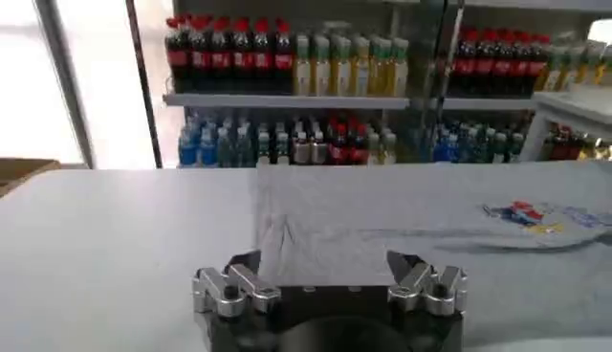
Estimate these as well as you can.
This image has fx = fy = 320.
Operator: Distance from camera: which is greater, the surface at <26, 308> or the surface at <313, 215>? Tell me briefly.
Robot: the surface at <313, 215>
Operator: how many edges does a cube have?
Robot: a cube has 12 edges.
Operator: From this vantage point, how far off is the surface at <70, 120>? Roughly is fine. Tell me briefly.
Robot: The camera is 66 in from the surface at <70, 120>.
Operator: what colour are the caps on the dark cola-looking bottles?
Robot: the caps are red.
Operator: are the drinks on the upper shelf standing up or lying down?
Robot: they're standing upright in neat rows.
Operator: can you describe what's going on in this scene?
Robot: a gripper is facing a pale table with a greyish, wrinkled sheet-like item laid out on it, which has a colourful print on the right. behind the table there are shelves stocked with rows of bottled drinks.
Operator: For the log: distance between the surface at <70, 120> and the spot at pixel <402, 225>? Roughly is fine. Tell me briefly.
Robot: It comes to 77 in.
Operator: How far into the scene is the spot at pixel <402, 225>, counting from the camera? Roughly is fine. Tell me briefly.
Robot: 13 in, roughly.
